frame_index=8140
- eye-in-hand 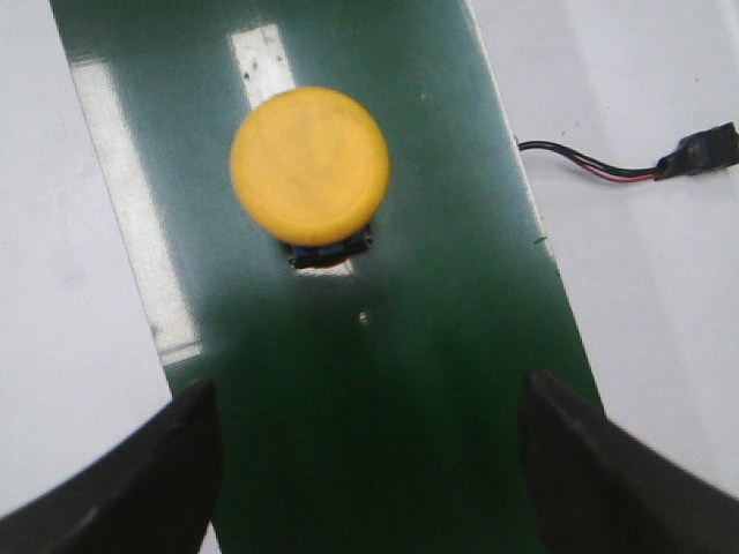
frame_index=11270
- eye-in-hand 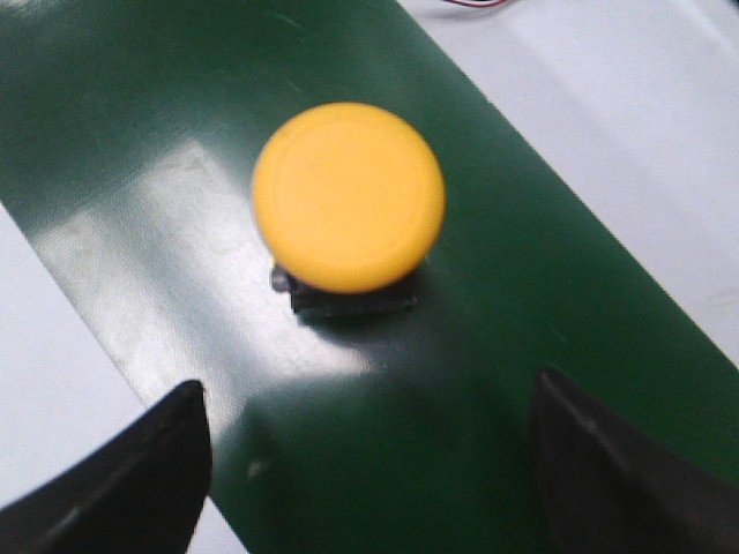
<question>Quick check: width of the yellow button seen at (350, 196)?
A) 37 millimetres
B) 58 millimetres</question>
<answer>A</answer>
